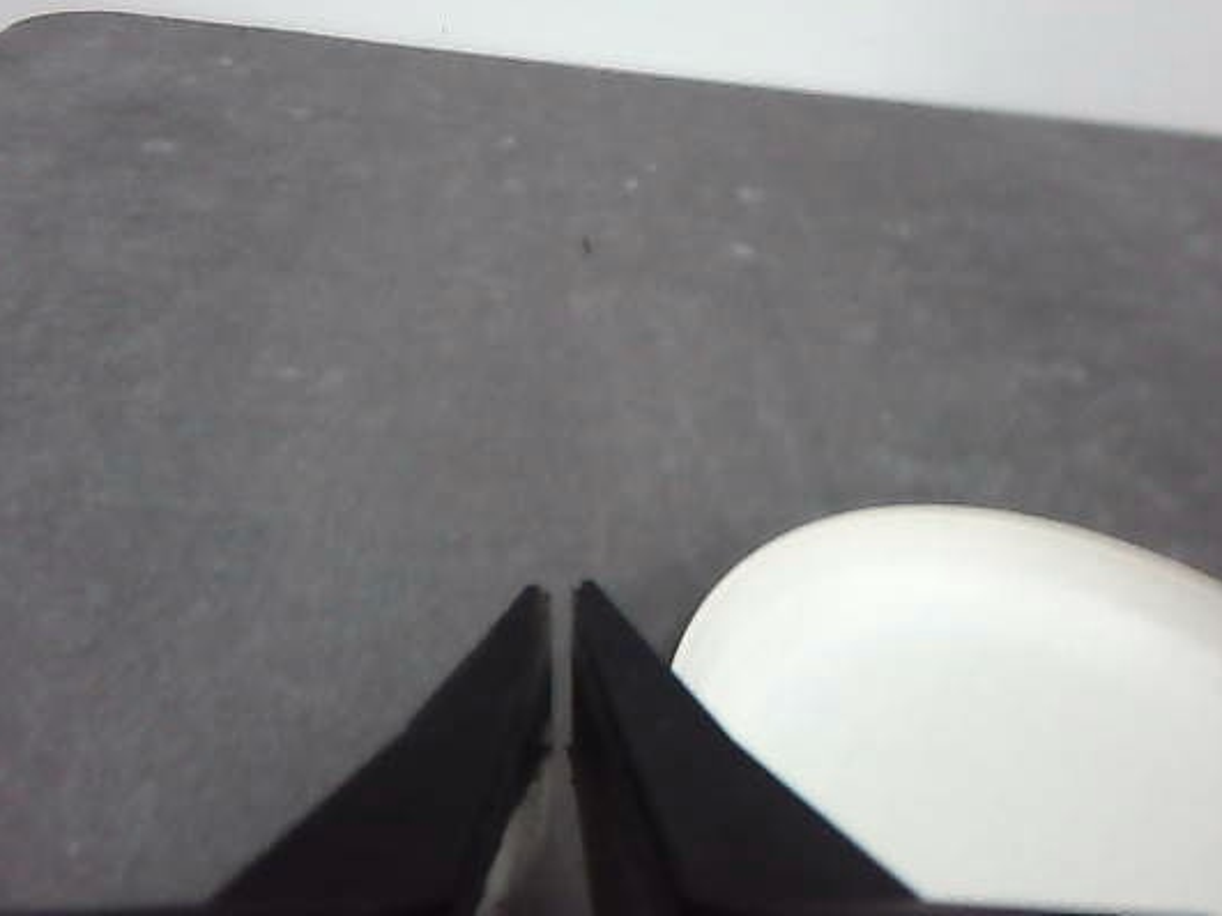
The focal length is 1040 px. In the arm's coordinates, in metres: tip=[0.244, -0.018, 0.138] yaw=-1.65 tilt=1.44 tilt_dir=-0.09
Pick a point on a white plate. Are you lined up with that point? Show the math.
White plate: at (995, 721)
Where the gripper would land if it went straight down: below the image
Gap right in the image ≈ 0.125 m
Gap up in the image ≈ 0.103 m
Image right, in the arm's axes = (cos(yaw), sin(yaw)) = (cos(-1.65), sin(-1.65)) = (-0.079, -0.997)
Image up, in the arm's axes = (-sin(yaw), cos(yaw)) = (0.997, -0.079)
Move = gap right * image right + gap up * image up = 0.125 * (-0.079, -0.997) + 0.103 * (0.997, -0.079) = (0.093, -0.133) m
Target = tip + move = (0.244, -0.018) + (0.093, -0.133) = (0.337, -0.151) m
Length of the move = sqrt(0.093^2 + (-0.133)^2) = 0.162 m
Lined up (within 0.02 m)? 0.162 >= 0.02, so no
